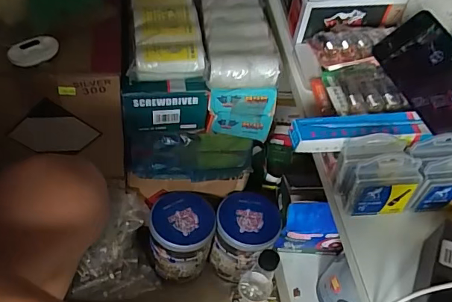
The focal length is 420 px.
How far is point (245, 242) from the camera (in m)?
0.741
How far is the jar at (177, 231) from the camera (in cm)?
78.4
